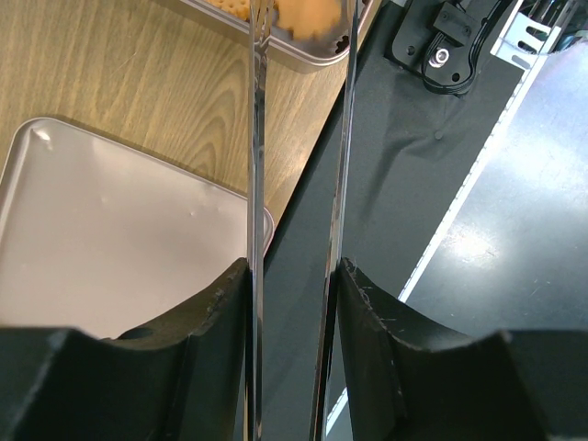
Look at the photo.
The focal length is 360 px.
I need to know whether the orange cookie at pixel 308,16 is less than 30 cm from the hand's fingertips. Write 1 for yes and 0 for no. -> 1
